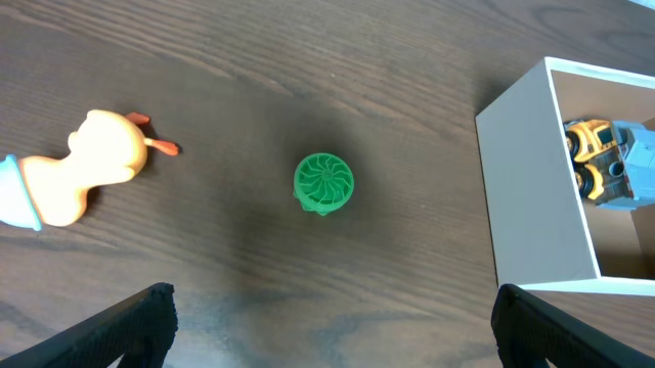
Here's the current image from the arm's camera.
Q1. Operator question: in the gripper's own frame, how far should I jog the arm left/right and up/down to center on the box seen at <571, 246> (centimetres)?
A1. right by 17.1 cm and down by 6.9 cm

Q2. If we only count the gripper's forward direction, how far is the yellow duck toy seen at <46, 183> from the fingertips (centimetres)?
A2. 13.2 cm

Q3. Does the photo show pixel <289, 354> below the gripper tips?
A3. yes

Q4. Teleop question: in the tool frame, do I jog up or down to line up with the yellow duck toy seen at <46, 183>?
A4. down

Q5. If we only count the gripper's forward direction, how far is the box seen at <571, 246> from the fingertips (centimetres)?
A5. 11.9 cm

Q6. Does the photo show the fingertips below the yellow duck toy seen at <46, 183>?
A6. yes

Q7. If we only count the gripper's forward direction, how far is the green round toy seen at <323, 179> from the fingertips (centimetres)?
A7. 18.4 cm

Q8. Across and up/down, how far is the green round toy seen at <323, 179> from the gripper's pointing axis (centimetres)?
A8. left by 0.5 cm and down by 4.8 cm

